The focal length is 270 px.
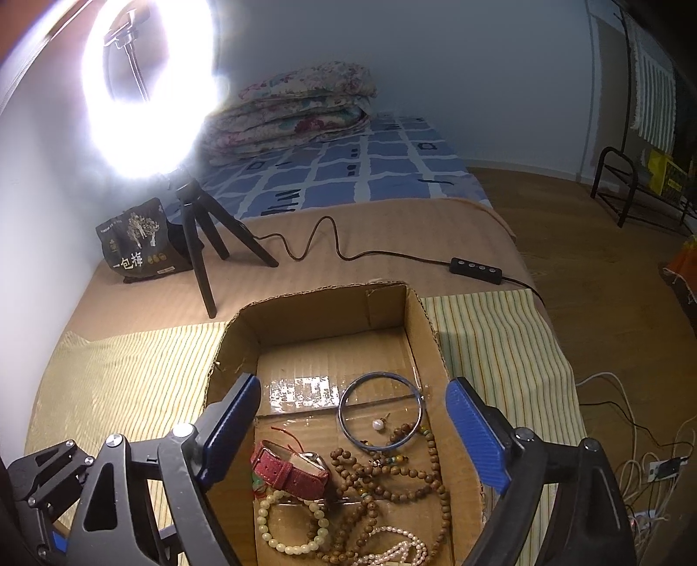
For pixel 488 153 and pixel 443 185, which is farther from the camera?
pixel 488 153

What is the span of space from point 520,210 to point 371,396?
1.203 metres

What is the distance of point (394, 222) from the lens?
41.1cm

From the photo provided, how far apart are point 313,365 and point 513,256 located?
0.311 m

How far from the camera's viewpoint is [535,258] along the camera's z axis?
0.790 metres

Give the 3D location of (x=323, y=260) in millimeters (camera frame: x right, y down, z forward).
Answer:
(-38, -59, 374)

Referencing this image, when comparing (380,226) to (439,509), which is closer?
(439,509)

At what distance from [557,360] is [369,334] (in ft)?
0.673

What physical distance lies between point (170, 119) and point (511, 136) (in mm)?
1679

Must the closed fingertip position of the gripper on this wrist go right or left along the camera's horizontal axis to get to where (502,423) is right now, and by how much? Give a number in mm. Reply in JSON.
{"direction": "right", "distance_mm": 52}

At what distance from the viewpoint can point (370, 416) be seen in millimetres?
212

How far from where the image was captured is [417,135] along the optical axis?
0.846m

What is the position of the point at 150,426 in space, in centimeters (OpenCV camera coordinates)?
(-23.7, 14.6, 22.6)

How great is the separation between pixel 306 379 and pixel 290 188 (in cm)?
52.1

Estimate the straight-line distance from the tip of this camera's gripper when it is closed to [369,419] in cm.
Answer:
10.4

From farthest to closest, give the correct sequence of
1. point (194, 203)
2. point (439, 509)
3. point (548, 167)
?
point (548, 167), point (194, 203), point (439, 509)

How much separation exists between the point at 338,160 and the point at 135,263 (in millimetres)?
596

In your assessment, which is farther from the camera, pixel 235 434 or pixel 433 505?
pixel 433 505

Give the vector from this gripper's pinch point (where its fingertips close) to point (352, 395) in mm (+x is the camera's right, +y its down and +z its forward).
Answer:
(1, 45, 97)

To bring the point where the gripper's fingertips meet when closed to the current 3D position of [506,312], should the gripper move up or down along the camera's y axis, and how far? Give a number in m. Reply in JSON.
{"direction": "up", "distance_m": 0.026}

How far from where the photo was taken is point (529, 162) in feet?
4.026

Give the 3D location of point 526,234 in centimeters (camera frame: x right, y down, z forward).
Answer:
(70.5, -27.3, 88.2)

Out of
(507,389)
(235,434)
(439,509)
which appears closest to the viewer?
(235,434)

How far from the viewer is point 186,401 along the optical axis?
246 mm

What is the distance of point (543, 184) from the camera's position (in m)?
1.161

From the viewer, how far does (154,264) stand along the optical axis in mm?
396

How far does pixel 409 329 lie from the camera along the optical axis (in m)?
0.247
